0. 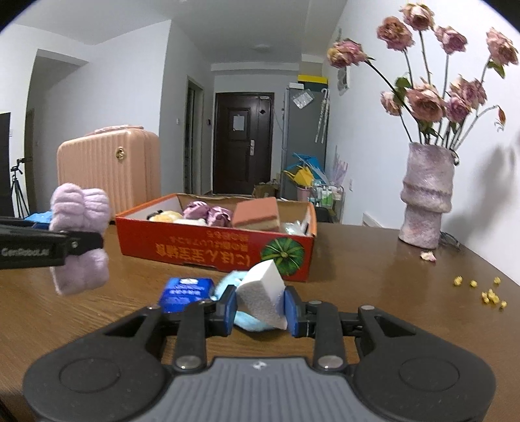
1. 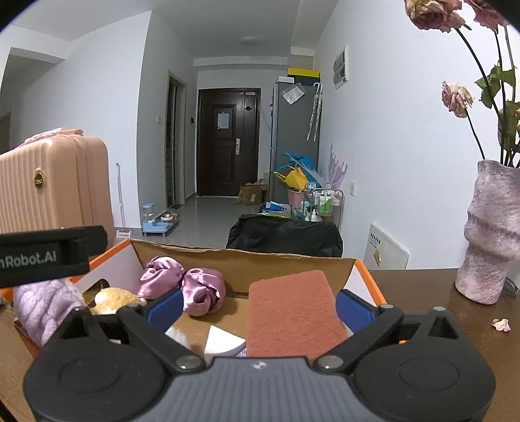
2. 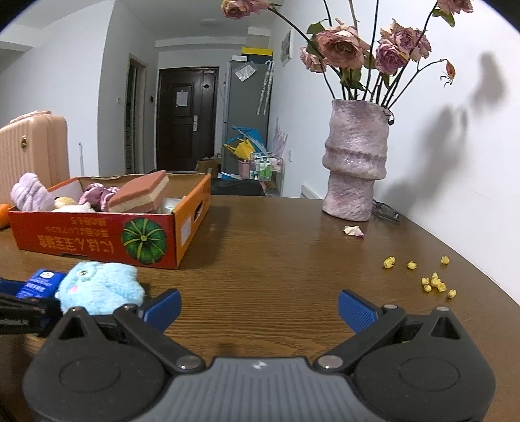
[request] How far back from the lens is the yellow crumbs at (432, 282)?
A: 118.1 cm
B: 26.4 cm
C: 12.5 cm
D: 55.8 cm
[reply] B: 26.4 cm
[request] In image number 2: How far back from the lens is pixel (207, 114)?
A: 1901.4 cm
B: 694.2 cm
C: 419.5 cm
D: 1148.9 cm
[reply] C: 419.5 cm
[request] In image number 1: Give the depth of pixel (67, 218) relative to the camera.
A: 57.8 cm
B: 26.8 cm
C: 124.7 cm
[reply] B: 26.8 cm
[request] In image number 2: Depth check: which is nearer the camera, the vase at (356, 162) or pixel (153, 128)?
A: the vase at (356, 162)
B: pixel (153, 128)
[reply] A: the vase at (356, 162)
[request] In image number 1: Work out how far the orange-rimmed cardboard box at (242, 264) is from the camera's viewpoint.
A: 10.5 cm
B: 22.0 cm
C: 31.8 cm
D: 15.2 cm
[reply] C: 31.8 cm
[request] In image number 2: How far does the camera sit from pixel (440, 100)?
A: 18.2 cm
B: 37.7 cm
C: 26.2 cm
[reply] B: 37.7 cm
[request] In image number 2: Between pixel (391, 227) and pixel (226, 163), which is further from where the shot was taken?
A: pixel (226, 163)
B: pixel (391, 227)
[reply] A: pixel (226, 163)
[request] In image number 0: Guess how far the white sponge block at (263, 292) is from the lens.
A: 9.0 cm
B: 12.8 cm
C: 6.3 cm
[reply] B: 12.8 cm
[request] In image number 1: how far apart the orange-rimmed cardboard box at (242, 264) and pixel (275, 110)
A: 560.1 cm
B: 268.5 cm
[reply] B: 268.5 cm
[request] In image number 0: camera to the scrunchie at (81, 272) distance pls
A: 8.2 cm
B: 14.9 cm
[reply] B: 14.9 cm
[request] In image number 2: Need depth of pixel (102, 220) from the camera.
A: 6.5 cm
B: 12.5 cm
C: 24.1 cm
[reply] C: 24.1 cm
